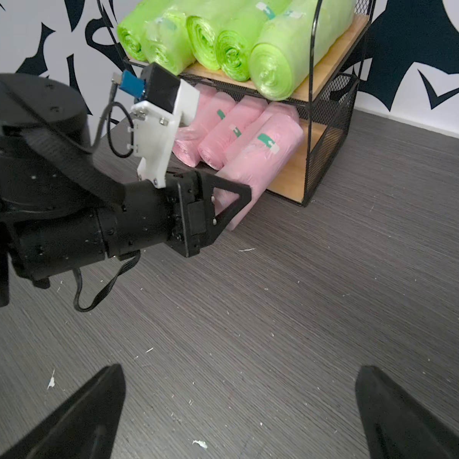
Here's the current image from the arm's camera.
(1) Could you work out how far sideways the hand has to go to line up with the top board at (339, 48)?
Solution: right by 10.1 cm
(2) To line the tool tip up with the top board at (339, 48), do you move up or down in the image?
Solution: up
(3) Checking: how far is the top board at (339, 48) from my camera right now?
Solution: approx. 27.8 cm
